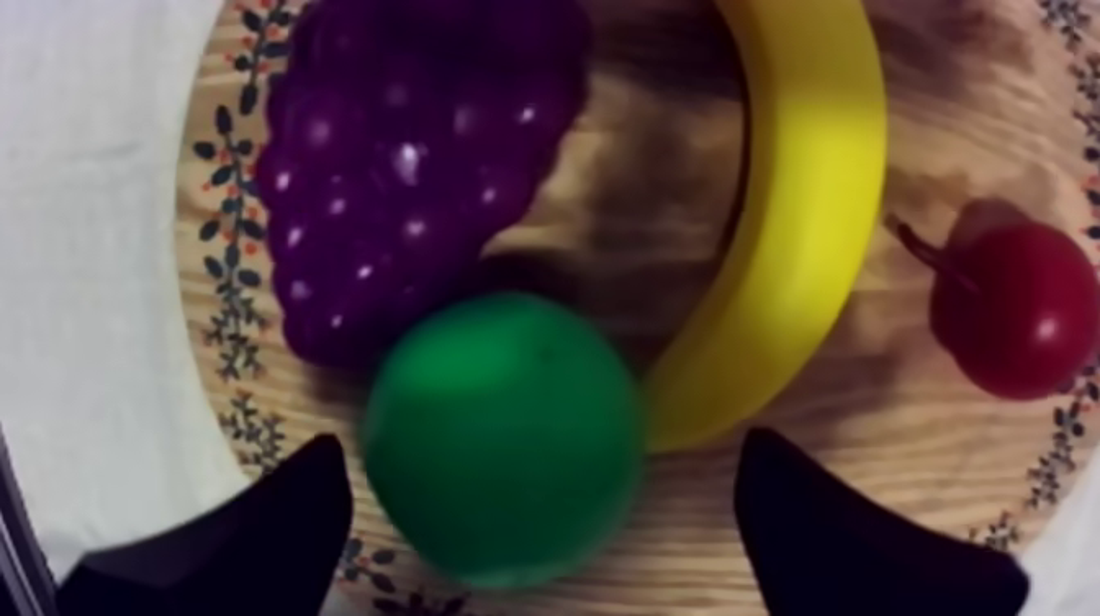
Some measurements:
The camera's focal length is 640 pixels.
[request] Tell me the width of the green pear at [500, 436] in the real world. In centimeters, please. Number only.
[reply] 5.6
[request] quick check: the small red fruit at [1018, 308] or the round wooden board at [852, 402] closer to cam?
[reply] small red fruit
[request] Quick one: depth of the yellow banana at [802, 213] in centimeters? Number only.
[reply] 12.3
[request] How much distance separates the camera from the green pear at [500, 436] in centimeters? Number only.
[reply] 11.2
